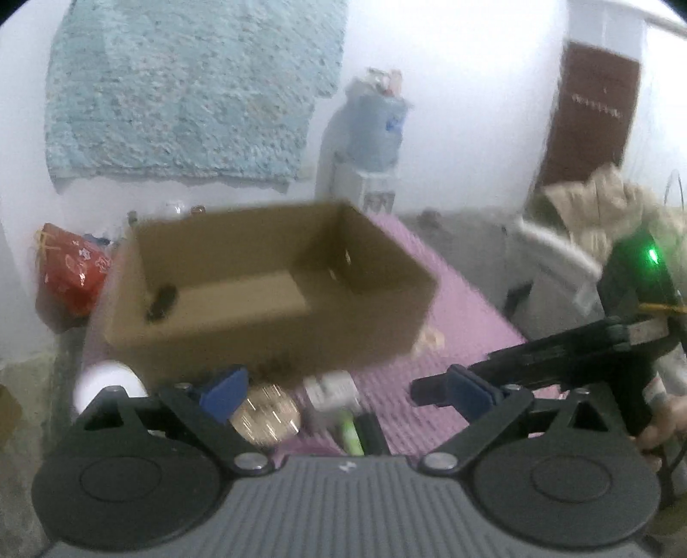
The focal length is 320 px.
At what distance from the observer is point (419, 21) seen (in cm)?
131.5

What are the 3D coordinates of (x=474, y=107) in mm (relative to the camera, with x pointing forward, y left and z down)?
(1819, -855, -1273)

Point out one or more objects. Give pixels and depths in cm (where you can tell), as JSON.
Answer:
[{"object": "red bag", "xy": [71, 271]}, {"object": "water dispenser", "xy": [366, 140]}, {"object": "brown door", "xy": [593, 107], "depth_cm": 188.6}, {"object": "green battery", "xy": [352, 433]}, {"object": "gold disc", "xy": [264, 415], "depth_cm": 25.0}, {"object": "purple checked cloth", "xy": [456, 318], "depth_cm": 45.5}]

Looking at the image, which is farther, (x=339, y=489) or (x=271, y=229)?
(x=271, y=229)

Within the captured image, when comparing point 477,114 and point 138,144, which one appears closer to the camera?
point 138,144

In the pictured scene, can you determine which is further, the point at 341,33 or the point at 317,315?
the point at 341,33

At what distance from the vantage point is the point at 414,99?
159.4cm

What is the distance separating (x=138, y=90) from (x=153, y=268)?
117.3 cm

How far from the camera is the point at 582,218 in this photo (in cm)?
68.9

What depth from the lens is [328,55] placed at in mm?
1292

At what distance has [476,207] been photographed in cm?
231.4

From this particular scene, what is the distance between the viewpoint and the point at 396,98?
1.352m

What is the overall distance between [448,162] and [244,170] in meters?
1.316

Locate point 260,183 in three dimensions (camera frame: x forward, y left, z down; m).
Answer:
(1.510, 0.448, -0.548)

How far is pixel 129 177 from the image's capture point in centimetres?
113.0

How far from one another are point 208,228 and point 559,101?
326.2 cm

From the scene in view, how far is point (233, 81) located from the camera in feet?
3.793

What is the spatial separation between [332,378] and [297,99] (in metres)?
1.503
